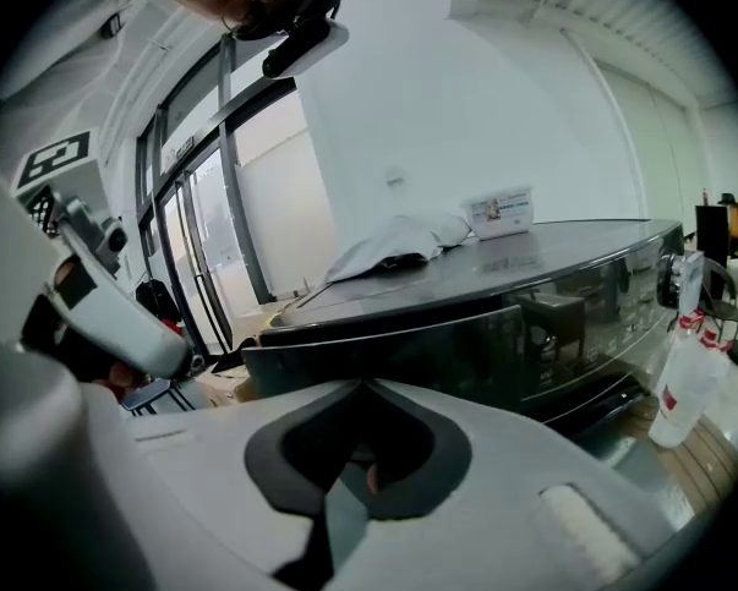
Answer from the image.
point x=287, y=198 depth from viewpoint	1246 millimeters
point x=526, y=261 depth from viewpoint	137 millimeters
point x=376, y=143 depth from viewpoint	781 millimeters
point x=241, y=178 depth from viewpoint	1259 millimeters
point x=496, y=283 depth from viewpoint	117 millimeters
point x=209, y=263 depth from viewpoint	1554 millimeters
